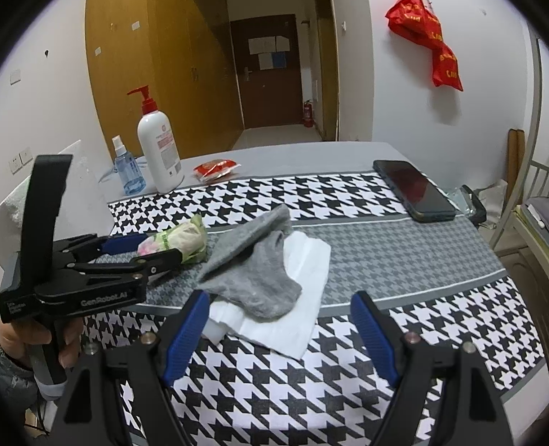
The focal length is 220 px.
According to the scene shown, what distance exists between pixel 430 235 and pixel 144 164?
1.505m

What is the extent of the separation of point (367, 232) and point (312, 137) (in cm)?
292.2

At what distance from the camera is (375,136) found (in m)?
1.135

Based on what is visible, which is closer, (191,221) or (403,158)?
(191,221)

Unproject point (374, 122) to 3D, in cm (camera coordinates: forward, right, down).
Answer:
(108.2, 56.8, -58.2)

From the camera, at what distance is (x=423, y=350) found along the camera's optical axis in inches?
2.29

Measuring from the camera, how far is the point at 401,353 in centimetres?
6.2

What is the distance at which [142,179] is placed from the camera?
1.330 feet

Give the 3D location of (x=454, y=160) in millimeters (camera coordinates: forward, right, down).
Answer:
(1131, 1263, -466)

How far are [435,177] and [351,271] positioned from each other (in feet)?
5.038

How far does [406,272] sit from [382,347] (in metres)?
0.137

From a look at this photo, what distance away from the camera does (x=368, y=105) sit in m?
1.094

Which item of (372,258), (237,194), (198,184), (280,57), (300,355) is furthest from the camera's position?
(280,57)

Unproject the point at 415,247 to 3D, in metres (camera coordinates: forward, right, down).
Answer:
(0.203, 0.151, 0.025)

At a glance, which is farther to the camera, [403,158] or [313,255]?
[403,158]

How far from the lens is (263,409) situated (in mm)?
106

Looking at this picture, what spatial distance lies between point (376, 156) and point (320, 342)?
0.377 metres

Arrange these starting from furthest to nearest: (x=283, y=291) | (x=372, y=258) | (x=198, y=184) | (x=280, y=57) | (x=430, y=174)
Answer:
(x=280, y=57)
(x=430, y=174)
(x=198, y=184)
(x=372, y=258)
(x=283, y=291)

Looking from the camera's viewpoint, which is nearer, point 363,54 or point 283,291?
point 283,291

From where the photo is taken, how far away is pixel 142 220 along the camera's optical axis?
30.6 cm

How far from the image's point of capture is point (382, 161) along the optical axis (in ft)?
1.144

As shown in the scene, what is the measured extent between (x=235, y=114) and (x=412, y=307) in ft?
11.285

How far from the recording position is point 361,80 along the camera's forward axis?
110.8 centimetres
